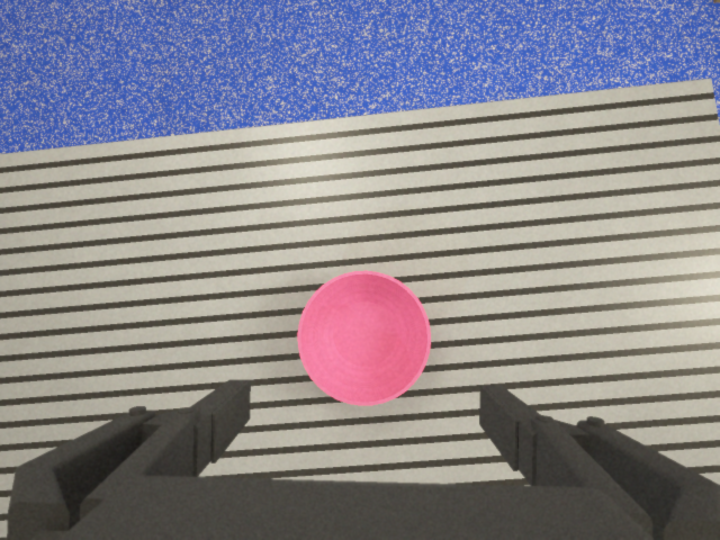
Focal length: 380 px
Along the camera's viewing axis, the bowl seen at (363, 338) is 36.6 centimetres out.
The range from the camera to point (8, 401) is 38.1 centimetres.
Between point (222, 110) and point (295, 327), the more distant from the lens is point (222, 110).
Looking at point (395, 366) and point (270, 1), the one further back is point (270, 1).
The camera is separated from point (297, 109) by 120.5 centimetres.
